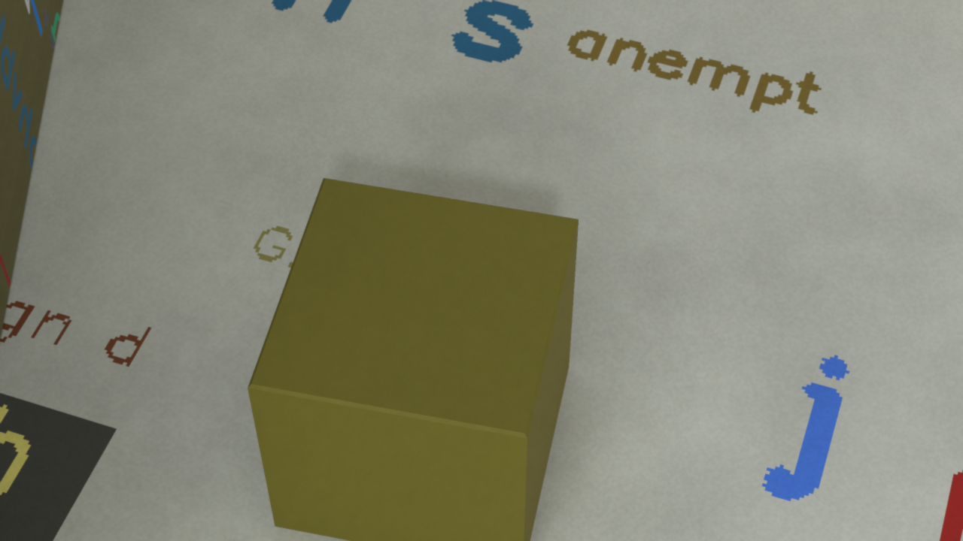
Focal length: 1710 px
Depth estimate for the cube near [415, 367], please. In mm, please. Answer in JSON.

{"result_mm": 264}

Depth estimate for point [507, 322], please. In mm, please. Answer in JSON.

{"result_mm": 270}

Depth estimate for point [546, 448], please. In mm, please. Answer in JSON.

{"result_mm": 297}

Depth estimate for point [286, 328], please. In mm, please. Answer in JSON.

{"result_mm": 269}

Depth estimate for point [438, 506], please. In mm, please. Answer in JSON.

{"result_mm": 279}

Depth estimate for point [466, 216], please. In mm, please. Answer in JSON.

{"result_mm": 283}

